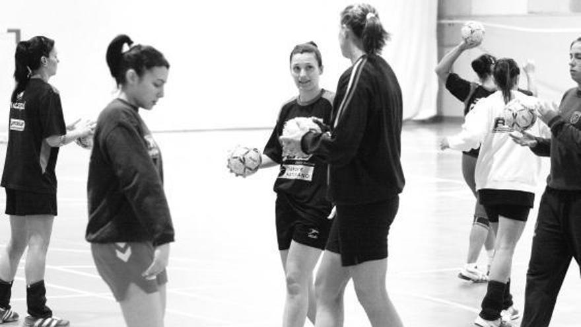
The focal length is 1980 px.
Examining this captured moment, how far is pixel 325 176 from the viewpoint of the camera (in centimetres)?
1180

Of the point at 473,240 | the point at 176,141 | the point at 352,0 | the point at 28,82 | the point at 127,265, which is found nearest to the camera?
the point at 127,265

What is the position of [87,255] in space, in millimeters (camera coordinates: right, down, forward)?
(-1927, 871, 18806)

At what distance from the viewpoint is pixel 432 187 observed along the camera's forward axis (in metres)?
28.6

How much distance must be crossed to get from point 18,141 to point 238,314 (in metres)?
2.12

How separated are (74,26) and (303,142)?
32.8 metres

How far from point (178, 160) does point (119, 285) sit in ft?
82.9

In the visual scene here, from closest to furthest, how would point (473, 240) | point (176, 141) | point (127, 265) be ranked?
point (127, 265), point (473, 240), point (176, 141)

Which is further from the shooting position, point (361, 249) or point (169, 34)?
point (169, 34)

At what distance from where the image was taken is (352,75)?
384 inches

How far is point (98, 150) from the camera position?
8515mm

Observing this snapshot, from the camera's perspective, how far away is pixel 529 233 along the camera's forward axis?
70.6ft

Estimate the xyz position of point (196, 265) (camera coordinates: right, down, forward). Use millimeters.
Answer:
(-853, 922, 17954)

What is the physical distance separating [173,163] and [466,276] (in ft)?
54.1

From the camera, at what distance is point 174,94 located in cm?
4543

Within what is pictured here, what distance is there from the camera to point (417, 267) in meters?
17.8

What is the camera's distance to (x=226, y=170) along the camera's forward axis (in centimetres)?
3187

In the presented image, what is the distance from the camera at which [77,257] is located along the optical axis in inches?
732

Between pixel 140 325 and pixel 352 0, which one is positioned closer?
pixel 140 325

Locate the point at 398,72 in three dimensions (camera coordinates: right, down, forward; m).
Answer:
(2.85, -2.40, 52.22)

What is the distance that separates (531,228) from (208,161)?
12.4 metres

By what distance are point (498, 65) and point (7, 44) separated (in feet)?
89.3
